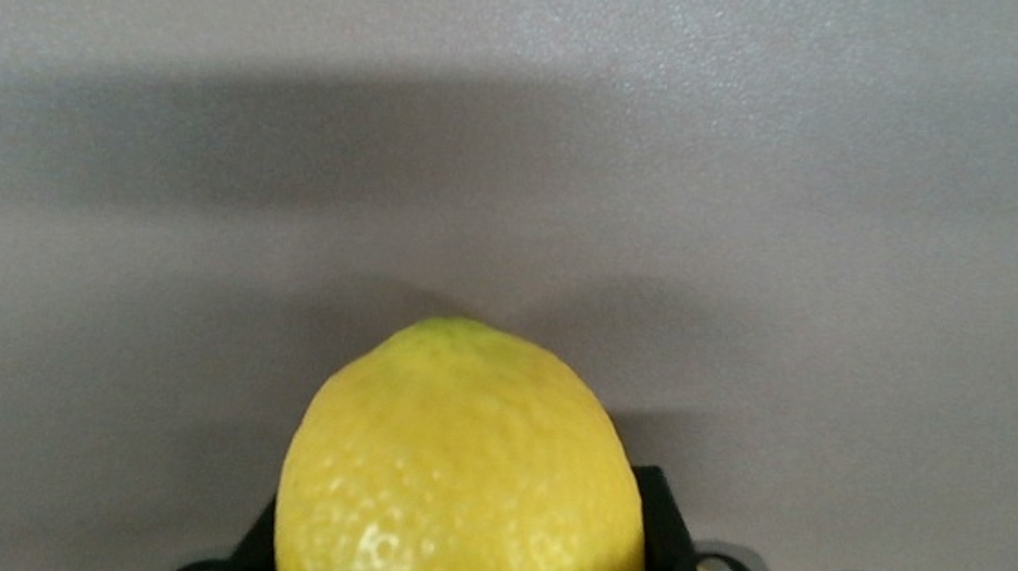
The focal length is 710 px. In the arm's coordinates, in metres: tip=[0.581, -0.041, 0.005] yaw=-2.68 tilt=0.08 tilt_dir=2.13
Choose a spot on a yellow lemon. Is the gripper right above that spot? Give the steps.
Yellow lemon: pixel (460, 509)
Where the gripper would land: (477, 492)
Offset right in the picture ≈ 0.000 m
Offset up in the picture ≈ 0.034 m (measured in the arm's xy plane; from this camera angle, the point appears below the landing spot)
Picture right, in the arm's axes = (cos(yaw), sin(yaw)) = (cos(-2.68), sin(-2.68)) = (-0.895, -0.445)
Picture up, in the arm's axes = (-sin(yaw), cos(yaw)) = (0.445, -0.895)
Move = offset right · picture right + offset up · picture up = 0.000 · (-0.895, -0.445) + 0.034 · (0.445, -0.895) = (0.015, -0.030) m
Target = tip + move = (0.581, -0.041) + (0.015, -0.030) = (0.596, -0.071) m
Length of the move = √(0.015² + (-0.030)²) = 0.034 m
Lined up (within 0.02 m)? 0.034 ≥ 0.02, so no
